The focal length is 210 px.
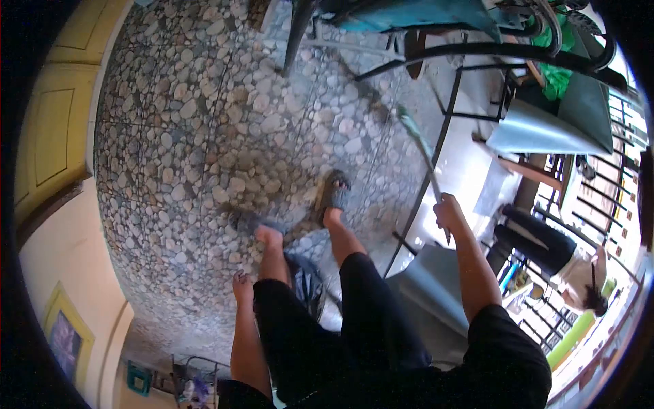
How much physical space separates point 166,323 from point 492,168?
3.199m

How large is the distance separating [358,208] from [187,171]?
2.955 ft

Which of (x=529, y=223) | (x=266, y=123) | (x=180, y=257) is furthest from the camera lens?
(x=529, y=223)

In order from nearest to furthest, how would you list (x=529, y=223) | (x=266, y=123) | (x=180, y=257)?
(x=266, y=123)
(x=180, y=257)
(x=529, y=223)

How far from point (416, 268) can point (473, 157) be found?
1.006 m

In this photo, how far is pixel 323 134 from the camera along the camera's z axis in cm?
93.5

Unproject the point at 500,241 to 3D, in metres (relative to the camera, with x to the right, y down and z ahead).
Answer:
(1.828, 0.471, 1.747)

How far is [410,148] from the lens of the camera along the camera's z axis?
3.610 ft

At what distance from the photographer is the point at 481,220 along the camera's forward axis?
1.613 meters

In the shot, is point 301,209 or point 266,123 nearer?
point 266,123

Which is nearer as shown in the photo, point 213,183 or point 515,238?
point 213,183

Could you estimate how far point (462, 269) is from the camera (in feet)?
1.259

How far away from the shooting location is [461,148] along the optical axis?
1224 mm

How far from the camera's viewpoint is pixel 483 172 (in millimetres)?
1370

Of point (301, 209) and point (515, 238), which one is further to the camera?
point (515, 238)

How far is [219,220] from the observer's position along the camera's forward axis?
0.934 m

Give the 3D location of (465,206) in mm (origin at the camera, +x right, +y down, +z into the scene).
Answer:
(1058, 62, 1463)

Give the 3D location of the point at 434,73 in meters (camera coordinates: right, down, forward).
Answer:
(0.588, -0.744, 0.970)

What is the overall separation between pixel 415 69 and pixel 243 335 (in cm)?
133.4

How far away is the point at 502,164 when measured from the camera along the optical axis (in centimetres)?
133.5

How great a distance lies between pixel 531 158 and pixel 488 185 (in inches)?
37.15

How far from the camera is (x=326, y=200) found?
1047 millimetres

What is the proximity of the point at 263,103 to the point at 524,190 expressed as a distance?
8.359 feet
